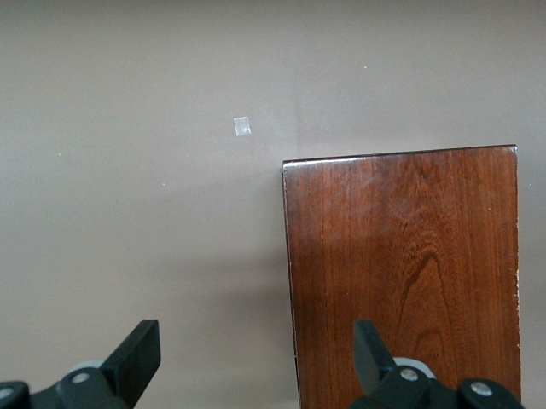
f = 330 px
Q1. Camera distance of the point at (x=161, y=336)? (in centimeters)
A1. About 56.9 cm.

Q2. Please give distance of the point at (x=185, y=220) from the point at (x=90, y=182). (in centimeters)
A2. Straight line: 17.1 cm.

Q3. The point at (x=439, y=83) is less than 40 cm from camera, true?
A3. No

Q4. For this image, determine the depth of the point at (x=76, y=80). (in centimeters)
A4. The point at (x=76, y=80) sits about 53.5 cm away.

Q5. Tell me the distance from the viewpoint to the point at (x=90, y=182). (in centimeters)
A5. The camera is 54.8 cm from the point at (x=90, y=182).

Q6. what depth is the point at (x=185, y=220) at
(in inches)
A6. Roughly 21.9 in.

